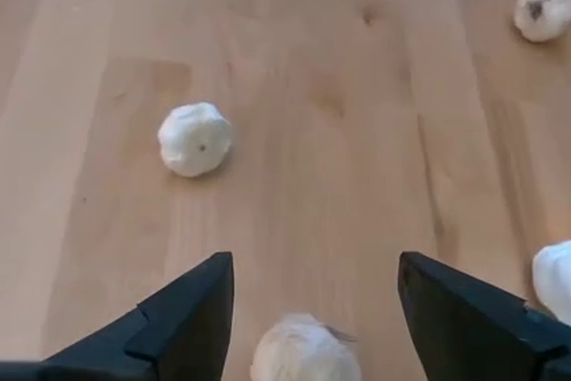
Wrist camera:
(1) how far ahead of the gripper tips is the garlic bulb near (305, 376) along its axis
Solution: about 2.6 centimeters
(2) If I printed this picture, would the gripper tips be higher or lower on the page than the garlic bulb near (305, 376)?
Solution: higher
